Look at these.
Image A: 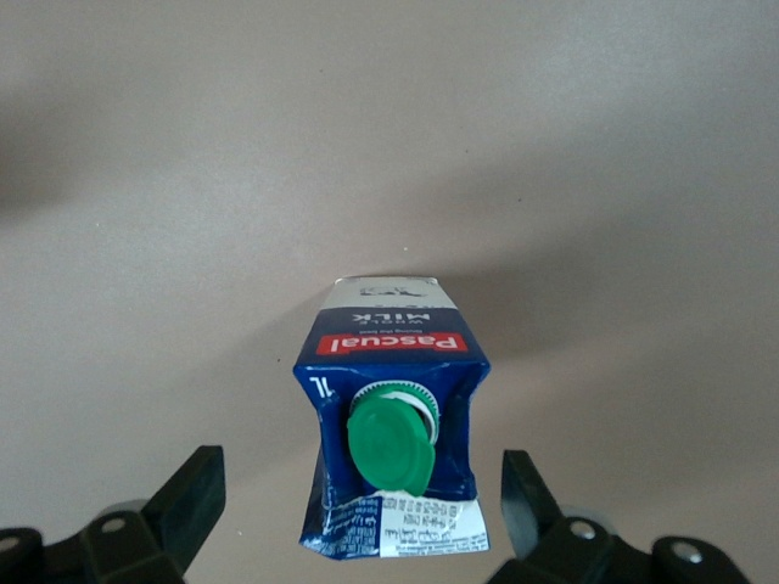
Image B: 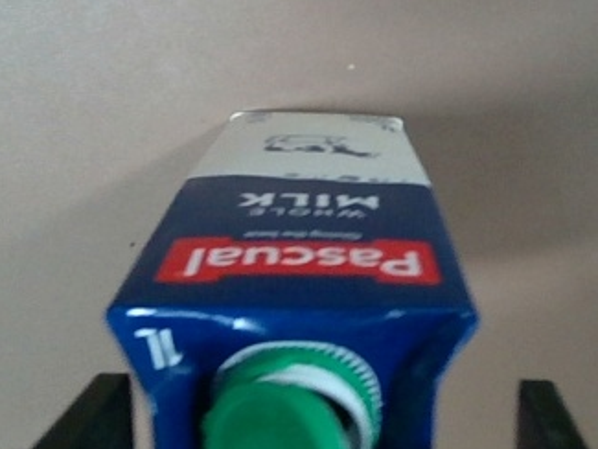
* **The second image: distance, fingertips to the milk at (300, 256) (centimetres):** 4
